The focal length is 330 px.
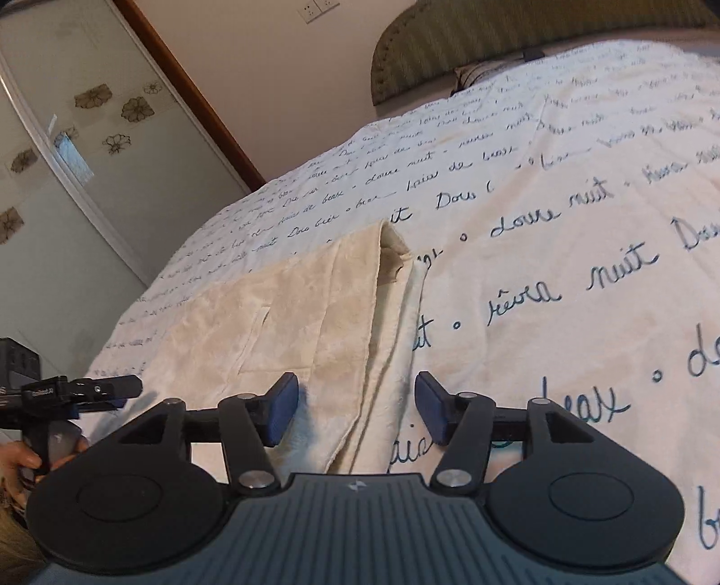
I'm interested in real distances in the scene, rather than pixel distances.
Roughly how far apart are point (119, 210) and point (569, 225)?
1388 millimetres

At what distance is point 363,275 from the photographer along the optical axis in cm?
16.8

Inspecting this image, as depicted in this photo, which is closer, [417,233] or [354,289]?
[354,289]

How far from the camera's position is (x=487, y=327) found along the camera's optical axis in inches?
6.28

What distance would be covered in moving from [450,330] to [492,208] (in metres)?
0.110

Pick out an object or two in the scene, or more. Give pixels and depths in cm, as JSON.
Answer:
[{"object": "pants", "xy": [288, 333], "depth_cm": 18.2}, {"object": "white bedspread", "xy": [563, 252], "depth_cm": 16.2}]

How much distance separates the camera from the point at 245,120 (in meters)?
1.472

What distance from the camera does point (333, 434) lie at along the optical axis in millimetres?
126

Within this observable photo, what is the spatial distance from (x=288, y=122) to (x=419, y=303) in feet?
5.205

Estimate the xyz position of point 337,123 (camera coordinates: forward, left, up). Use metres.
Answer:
(1.411, 0.112, 0.845)

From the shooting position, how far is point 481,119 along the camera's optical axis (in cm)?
37.0

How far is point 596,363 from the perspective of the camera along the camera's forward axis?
0.113m

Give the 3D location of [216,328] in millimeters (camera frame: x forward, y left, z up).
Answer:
(258, 119, -20)

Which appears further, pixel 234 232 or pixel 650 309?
pixel 234 232

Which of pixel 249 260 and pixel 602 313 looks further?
pixel 249 260

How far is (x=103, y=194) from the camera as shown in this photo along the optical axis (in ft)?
3.139

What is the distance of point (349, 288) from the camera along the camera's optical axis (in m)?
0.170

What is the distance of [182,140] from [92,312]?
3.187ft
